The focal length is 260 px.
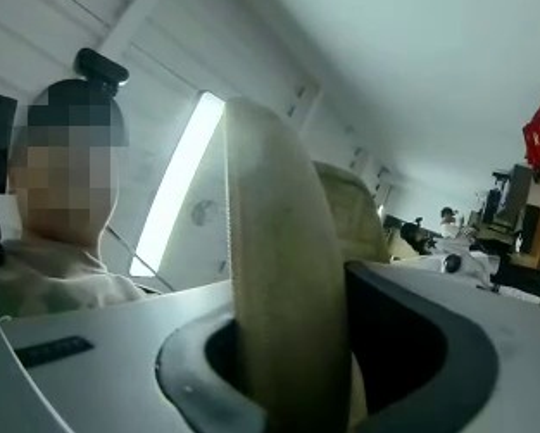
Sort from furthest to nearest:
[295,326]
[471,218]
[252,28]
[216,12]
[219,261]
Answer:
1. [471,218]
2. [219,261]
3. [252,28]
4. [216,12]
5. [295,326]

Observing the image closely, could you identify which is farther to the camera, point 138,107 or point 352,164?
point 352,164

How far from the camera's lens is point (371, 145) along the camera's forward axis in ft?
11.985

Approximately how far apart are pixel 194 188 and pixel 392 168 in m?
3.433

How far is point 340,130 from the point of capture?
10.434ft

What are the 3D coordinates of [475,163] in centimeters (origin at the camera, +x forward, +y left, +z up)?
(228.8, -224.6, 47.0)

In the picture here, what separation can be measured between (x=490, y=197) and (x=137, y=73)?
13.196 ft

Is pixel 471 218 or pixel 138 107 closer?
pixel 138 107

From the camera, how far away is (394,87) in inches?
65.69

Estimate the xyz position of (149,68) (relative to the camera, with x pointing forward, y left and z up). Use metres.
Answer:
(1.442, 0.805, 0.867)

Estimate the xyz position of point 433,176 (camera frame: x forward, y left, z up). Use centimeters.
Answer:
(359.7, -257.4, 51.5)

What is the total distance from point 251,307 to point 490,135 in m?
2.431

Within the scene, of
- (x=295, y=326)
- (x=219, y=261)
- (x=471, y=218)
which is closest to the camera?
(x=295, y=326)

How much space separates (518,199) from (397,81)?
1.691m

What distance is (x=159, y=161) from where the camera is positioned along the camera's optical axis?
1806mm

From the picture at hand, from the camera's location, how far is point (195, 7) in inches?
54.53

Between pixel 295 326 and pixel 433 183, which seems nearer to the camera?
pixel 295 326

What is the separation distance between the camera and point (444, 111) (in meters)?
1.625

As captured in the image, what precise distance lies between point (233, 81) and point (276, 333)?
6.893ft

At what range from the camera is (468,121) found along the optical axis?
1582 mm

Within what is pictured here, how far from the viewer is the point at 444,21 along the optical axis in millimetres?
820

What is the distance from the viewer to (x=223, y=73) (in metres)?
1.777

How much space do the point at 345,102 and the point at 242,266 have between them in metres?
2.774
